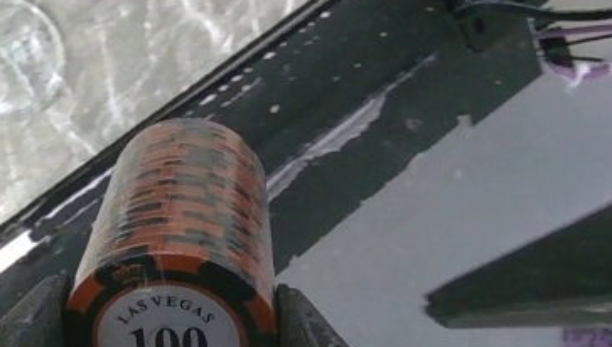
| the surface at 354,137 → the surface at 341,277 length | 4 inches |
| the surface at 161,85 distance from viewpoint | 15 inches |
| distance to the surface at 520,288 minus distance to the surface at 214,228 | 2 inches |
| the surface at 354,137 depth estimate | 17 inches |
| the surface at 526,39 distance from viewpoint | 20 inches |
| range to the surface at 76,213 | 14 inches |
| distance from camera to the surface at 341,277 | 18 inches |
